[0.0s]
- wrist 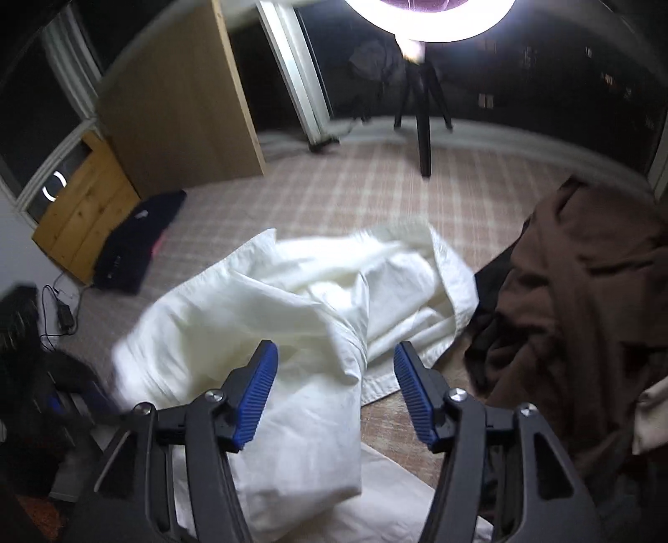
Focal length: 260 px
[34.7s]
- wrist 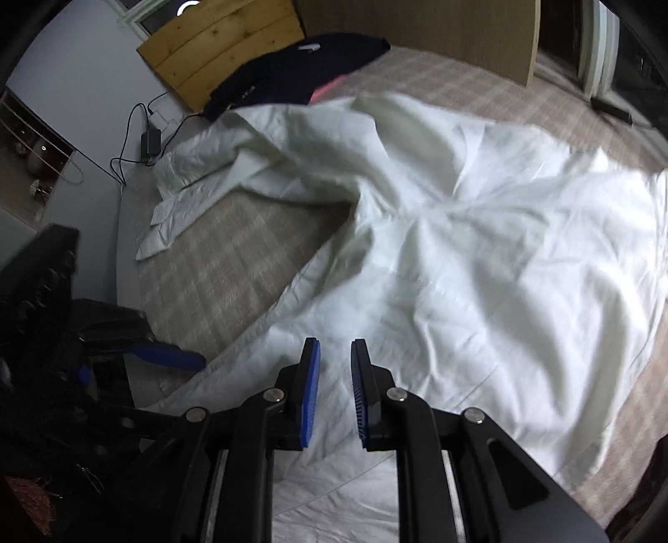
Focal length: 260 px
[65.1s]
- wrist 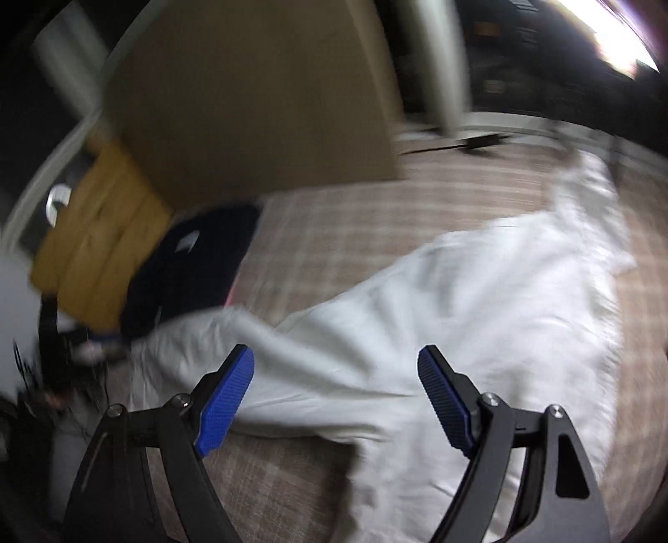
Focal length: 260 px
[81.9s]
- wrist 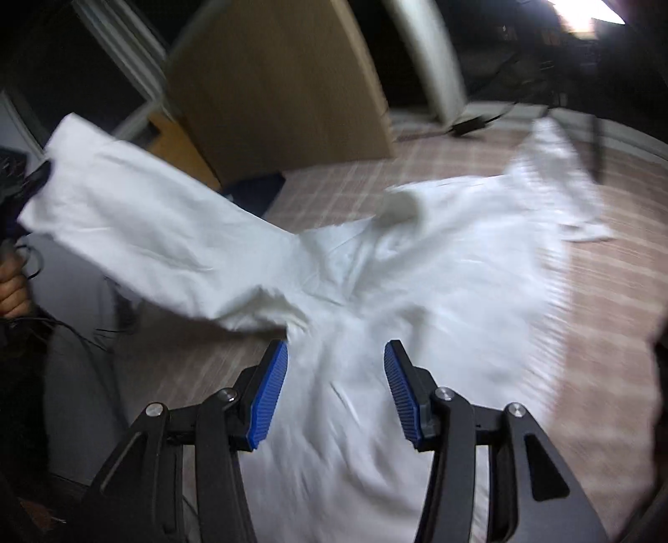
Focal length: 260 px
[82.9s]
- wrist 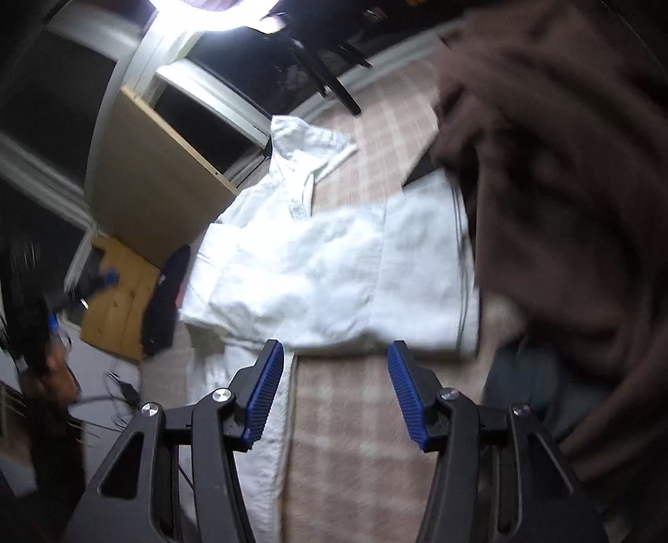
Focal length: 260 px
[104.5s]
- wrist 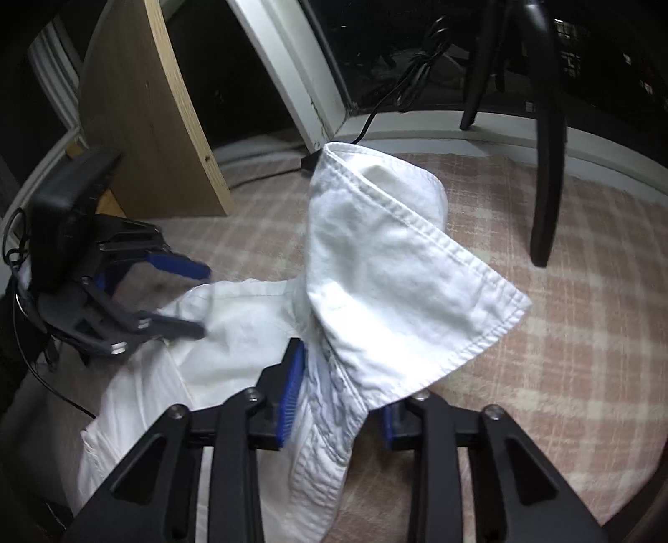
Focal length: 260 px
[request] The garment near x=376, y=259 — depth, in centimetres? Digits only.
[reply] 9.5
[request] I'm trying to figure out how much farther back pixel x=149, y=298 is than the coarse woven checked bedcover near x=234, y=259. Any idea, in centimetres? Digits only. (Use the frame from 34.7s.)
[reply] 3.8
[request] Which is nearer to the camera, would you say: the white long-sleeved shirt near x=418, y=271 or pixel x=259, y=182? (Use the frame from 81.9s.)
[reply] white long-sleeved shirt near x=418, y=271
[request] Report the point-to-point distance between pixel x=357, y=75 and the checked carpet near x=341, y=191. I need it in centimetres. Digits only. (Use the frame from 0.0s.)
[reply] 26.5
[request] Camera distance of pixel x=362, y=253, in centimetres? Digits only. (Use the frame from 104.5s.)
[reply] 9.7
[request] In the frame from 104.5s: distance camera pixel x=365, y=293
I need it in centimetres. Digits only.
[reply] 9.8
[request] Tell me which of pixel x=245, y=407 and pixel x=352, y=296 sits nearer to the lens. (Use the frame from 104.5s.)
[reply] pixel x=245, y=407
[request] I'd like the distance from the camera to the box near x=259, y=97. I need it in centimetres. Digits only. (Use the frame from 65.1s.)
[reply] 27.6
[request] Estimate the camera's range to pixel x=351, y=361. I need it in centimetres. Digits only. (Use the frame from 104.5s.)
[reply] 9.1
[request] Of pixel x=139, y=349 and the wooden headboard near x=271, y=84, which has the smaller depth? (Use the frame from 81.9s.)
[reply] wooden headboard near x=271, y=84
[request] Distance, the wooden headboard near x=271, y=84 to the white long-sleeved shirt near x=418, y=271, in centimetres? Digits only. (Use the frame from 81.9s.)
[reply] 39.0
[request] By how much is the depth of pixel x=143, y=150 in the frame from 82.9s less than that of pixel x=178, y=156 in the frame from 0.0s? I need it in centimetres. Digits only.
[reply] 9.9
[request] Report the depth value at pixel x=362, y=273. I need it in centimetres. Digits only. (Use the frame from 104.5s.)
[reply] 9.8
